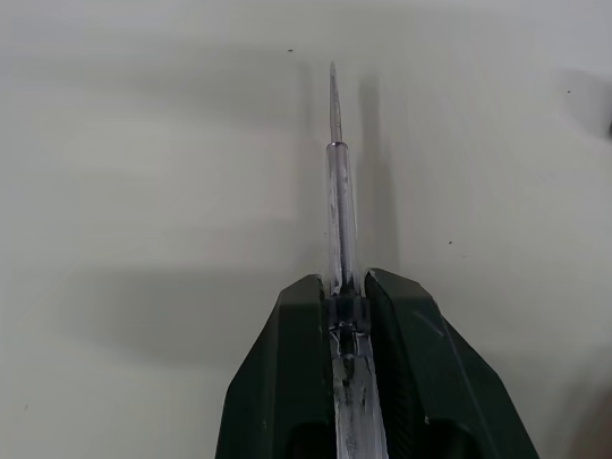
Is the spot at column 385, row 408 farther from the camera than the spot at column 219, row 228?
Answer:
no
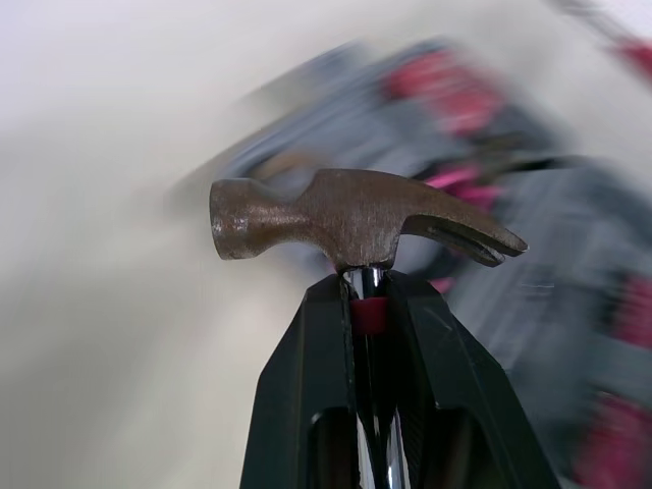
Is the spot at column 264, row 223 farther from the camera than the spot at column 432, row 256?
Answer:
no
